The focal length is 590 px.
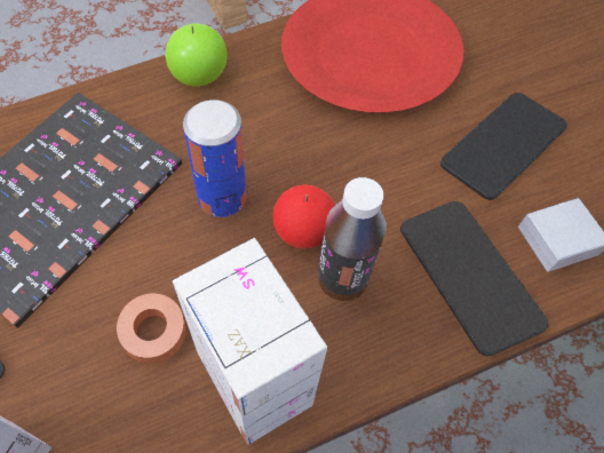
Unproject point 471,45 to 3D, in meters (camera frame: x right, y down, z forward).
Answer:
(0.214, -0.230, 0.768)

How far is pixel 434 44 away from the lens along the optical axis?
0.753 metres

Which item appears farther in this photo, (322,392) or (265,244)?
(265,244)

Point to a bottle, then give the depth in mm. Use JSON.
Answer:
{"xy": [352, 240], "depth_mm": 486}

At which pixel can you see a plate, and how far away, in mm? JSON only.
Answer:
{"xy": [372, 48], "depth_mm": 754}

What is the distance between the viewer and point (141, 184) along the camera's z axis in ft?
2.071

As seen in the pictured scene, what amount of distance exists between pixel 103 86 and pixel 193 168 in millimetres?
241

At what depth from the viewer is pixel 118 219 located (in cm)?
60.9

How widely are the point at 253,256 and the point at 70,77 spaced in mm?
1428

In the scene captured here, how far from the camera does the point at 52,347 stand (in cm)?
54.7

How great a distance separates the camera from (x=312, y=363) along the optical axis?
15.85 inches

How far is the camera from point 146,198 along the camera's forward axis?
2.078 ft

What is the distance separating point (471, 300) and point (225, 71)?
15.70 inches

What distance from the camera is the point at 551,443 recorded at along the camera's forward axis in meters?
1.199

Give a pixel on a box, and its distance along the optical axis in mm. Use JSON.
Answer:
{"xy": [252, 339], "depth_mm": 388}

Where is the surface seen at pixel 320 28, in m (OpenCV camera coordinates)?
(0.024, -0.258, 0.765)

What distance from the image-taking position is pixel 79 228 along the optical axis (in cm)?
60.1

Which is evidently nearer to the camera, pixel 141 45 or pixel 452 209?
pixel 452 209

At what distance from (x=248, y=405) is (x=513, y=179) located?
40.7 centimetres
